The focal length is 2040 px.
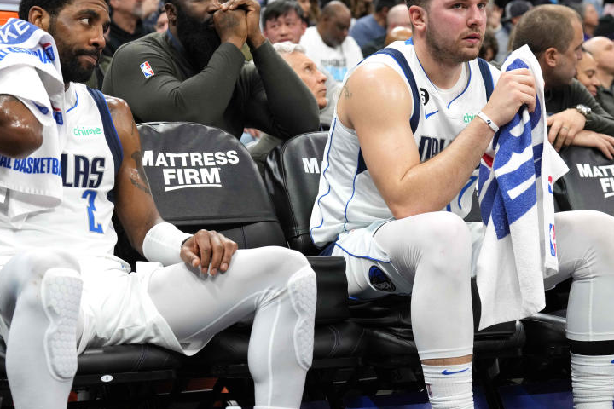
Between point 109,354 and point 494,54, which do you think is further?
point 494,54

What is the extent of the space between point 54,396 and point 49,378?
5 centimetres

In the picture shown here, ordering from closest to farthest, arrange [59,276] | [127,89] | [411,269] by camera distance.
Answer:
1. [59,276]
2. [411,269]
3. [127,89]

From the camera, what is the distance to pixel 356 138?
21.2 ft

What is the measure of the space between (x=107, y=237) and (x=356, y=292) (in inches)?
33.5

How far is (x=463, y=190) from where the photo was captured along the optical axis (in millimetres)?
6663

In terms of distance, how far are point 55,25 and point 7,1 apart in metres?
2.64

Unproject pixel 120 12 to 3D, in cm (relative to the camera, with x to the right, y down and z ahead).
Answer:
(-118, -122, 1290)

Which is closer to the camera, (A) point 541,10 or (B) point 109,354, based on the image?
(B) point 109,354

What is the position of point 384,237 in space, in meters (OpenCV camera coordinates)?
(0.22, 0.09, 5.87)

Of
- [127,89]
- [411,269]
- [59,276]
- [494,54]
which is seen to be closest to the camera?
[59,276]

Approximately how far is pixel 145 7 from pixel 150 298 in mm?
8947

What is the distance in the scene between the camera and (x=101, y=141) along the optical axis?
5964 mm

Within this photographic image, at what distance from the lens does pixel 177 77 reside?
26.2 ft

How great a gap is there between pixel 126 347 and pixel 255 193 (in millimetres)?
1650

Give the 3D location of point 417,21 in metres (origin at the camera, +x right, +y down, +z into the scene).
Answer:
(0.36, -0.59, 6.60)

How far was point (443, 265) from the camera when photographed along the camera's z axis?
5.43 m

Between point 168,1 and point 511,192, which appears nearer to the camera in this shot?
point 511,192

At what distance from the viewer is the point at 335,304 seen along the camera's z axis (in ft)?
19.5

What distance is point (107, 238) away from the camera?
19.2 ft

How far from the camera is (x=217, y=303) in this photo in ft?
17.6

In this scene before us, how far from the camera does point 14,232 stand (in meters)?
5.55

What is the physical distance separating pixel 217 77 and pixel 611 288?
1971mm
